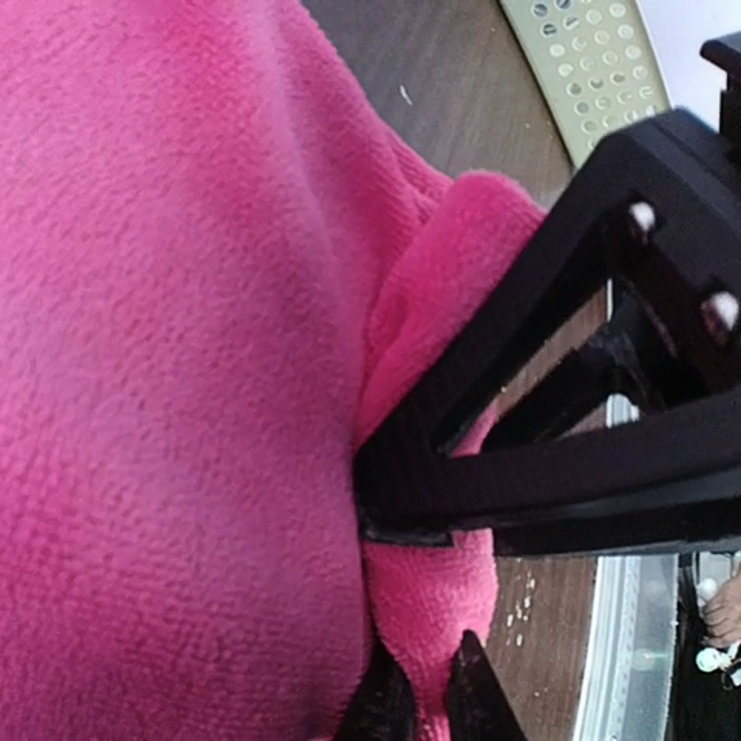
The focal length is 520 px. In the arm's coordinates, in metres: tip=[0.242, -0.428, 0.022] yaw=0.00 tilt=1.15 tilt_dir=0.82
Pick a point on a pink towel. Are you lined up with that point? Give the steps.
Pink towel: pixel (192, 270)
Where the gripper would land if lowered vertically: (410, 652)
Gap right in the image ≈ -0.059 m
Gap up in the image ≈ 0.056 m
Image right, in the arm's axes = (cos(yaw), sin(yaw)) = (cos(0.00), sin(0.00)) = (1.000, 0.000)
Image up, in the arm's axes = (-sin(yaw), cos(yaw)) = (0.000, 1.000)
Move = gap right * image right + gap up * image up = -0.059 * (1.000, 0.000) + 0.056 * (0.000, 1.000) = (-0.059, 0.056) m
Goal = tip + move = (0.242, -0.428) + (-0.059, 0.056) = (0.183, -0.372) m
Distance to move = sqrt((-0.059)^2 + 0.056^2) = 0.081 m
Lined up (within 0.02 m)? 0.081 >= 0.02, so no
